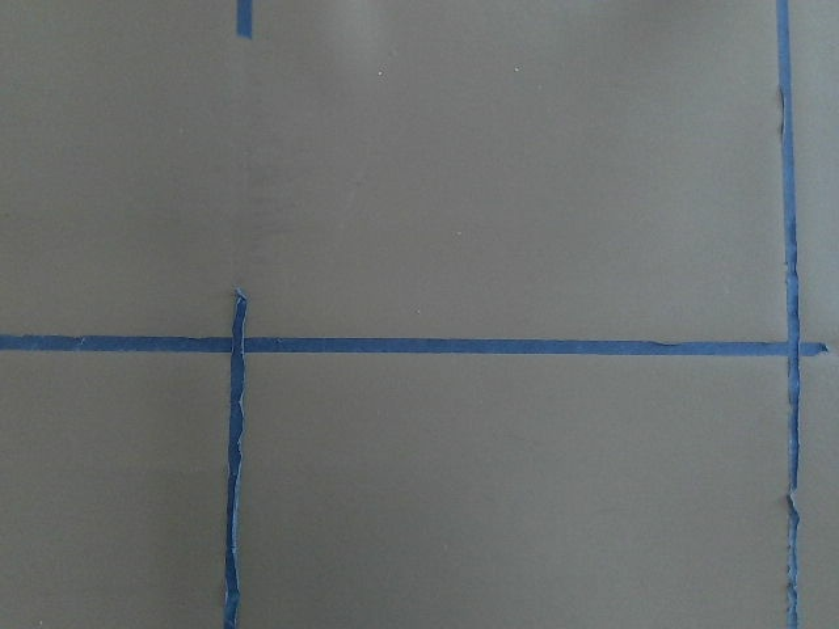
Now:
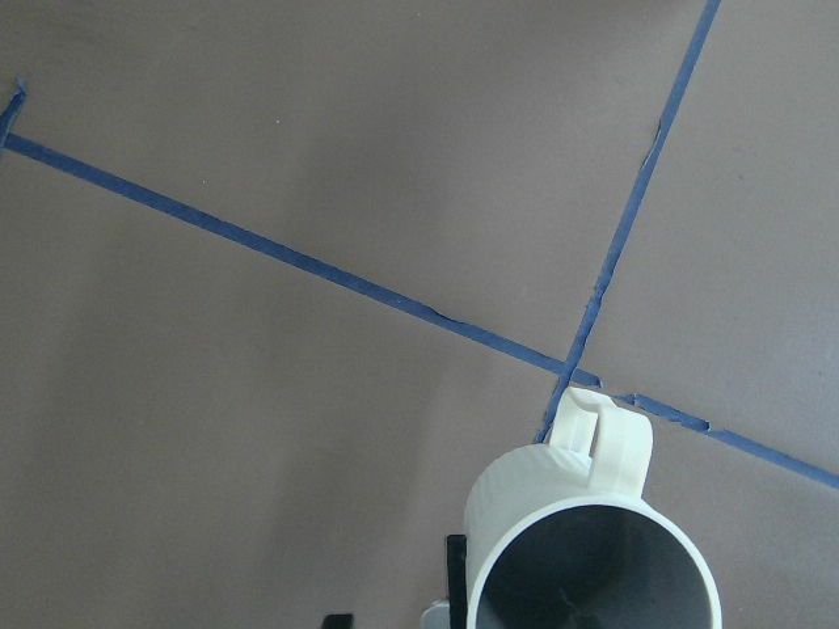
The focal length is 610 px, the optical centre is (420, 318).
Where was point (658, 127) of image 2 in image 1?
[781, 97]
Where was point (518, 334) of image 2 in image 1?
[737, 333]
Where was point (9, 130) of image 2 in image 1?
[244, 335]
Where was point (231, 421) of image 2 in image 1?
[522, 515]
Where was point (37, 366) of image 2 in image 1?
[342, 533]
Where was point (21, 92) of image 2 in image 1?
[242, 298]
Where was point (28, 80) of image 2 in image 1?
[243, 286]
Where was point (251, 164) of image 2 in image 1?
[451, 280]
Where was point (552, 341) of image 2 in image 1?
[768, 327]
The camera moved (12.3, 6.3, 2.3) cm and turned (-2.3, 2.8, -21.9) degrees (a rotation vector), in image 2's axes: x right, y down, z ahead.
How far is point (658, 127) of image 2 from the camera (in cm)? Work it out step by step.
In image 1: (781, 97)
Lens distortion: small
With the camera's turn undone = (781, 97) rotated by (2.3, -2.8, 21.9) degrees = (805, 220)
Disparity in x = 805 - 658 = 147 px
Pixels from centre = 805 - 420 = 385 px
Depth = (focal length × move right - pixels from centre × move ahead) / disparity = (610 × 12.3 - 385 × 2.3) / 147 = (7503 - 885.5) / 147 = 6617.5 / 147 = 45.0 cm
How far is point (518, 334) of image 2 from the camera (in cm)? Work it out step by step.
In image 1: (737, 333)
Lens distortion: small
With the camera's turn undone = (737, 333) rotated by (2.3, -2.8, 21.9) degrees = (677, 418)
Disparity in x = 677 - 518 = 159 px
Pixels from centre = 677 - 420 = 257 px
Depth = (focal length × move right - pixels from centre × move ahead) / disparity = (610 × 12.3 - 257 × 2.3) / 159 = (7503 - 591.1) / 159 = 6911.9 / 159 = 43.5 cm
